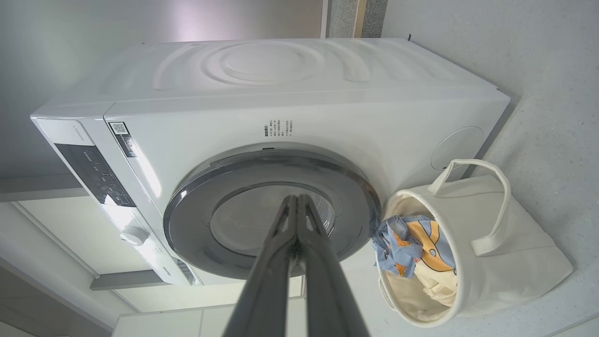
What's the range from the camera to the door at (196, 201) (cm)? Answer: 43.3 cm
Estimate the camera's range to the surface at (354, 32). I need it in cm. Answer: 84.6 cm
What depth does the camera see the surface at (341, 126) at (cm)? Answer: 39.6 cm
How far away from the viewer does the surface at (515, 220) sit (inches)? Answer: 14.9 in
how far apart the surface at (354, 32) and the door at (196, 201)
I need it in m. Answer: 0.809 m
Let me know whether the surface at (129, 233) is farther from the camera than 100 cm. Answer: no
